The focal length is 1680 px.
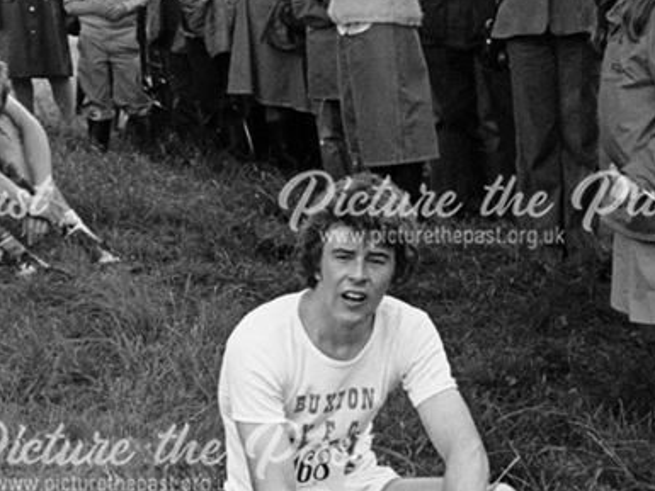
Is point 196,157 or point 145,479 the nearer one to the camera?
point 145,479

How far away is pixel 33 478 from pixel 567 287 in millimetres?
2872

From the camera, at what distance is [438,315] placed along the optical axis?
702 centimetres

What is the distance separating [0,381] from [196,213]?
240 cm

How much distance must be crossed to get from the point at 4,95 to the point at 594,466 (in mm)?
3546

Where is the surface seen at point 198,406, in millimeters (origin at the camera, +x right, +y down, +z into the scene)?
(-453, 567, 5872)

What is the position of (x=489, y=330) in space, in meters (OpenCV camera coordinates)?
(0.64, 0.34, 6.82)

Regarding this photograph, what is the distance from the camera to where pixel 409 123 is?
7.82 meters

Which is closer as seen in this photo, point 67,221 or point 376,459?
point 376,459

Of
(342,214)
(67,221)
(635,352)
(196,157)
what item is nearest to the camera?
(342,214)

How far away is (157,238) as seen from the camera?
7999 millimetres

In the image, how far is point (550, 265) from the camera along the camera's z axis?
7.50 meters

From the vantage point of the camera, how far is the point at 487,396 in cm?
615

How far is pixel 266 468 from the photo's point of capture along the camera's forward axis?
440 cm

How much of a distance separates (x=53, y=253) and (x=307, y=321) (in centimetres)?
329

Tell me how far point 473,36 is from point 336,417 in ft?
13.6

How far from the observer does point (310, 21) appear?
8.86 meters

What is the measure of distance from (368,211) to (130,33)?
5902 millimetres

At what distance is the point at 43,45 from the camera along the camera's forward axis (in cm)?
1047

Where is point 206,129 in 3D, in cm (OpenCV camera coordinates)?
(-74, -71, 1031)

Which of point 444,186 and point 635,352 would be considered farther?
point 444,186

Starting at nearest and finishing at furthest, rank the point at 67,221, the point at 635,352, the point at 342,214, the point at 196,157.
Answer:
the point at 342,214
the point at 635,352
the point at 67,221
the point at 196,157

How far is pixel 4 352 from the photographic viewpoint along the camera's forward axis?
21.2 feet
